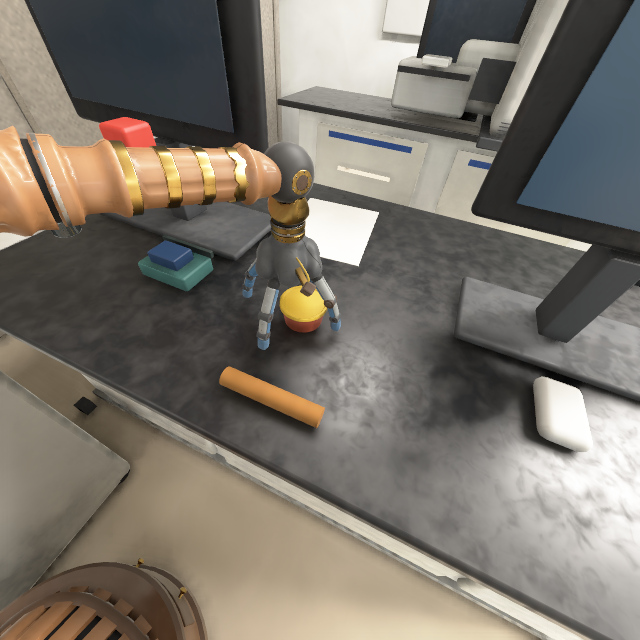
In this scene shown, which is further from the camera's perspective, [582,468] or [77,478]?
[77,478]

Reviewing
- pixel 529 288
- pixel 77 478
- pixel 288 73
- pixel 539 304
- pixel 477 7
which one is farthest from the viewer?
pixel 288 73

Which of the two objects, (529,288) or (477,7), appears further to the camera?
(477,7)

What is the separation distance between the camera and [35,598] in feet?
2.469

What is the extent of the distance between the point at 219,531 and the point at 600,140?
58.41 inches

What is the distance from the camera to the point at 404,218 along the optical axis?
101.3 centimetres

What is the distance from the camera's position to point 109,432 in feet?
4.299

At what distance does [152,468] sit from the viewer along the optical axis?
4.013ft

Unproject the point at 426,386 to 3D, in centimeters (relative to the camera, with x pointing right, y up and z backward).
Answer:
(20.7, -12.9, -55.8)

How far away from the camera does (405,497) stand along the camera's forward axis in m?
0.427

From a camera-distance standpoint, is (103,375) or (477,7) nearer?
(103,375)

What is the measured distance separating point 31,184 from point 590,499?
0.793 meters

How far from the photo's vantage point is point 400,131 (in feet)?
6.658

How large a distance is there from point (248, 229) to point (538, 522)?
2.909ft

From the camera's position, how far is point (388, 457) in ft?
1.523

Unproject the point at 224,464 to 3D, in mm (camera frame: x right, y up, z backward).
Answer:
(-407, -615, -1221)

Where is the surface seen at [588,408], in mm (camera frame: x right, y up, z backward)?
(514, -169, -549)

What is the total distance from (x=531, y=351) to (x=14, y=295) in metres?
1.142

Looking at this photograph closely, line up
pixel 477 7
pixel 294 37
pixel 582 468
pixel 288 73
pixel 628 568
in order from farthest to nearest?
pixel 288 73
pixel 294 37
pixel 477 7
pixel 582 468
pixel 628 568

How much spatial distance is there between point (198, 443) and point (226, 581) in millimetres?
471

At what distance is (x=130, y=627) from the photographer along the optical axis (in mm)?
709

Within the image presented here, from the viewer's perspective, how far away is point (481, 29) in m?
1.769

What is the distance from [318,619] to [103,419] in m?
1.209
